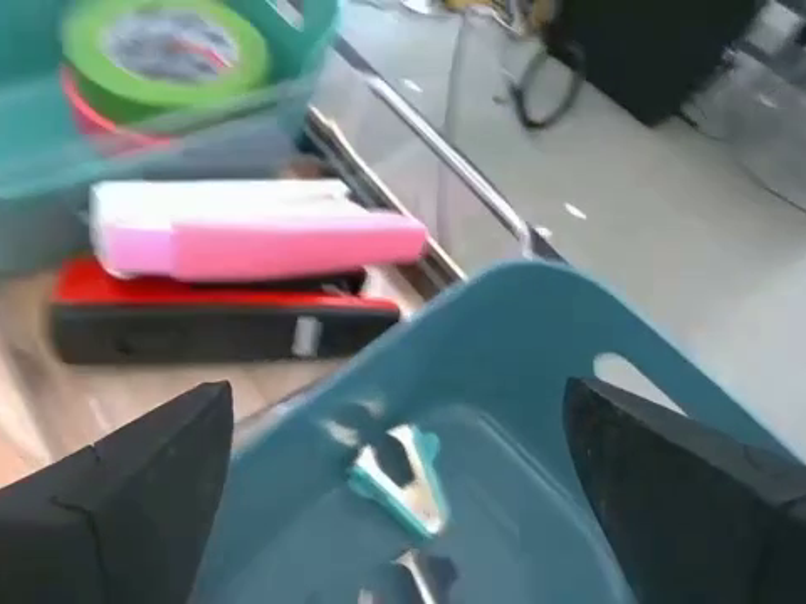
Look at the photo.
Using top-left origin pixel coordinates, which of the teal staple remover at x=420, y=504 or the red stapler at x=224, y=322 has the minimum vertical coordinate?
The red stapler.
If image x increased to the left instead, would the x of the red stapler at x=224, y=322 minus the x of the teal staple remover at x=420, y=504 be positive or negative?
Positive.
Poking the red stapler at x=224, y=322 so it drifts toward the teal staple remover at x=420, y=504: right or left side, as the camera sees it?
Left.
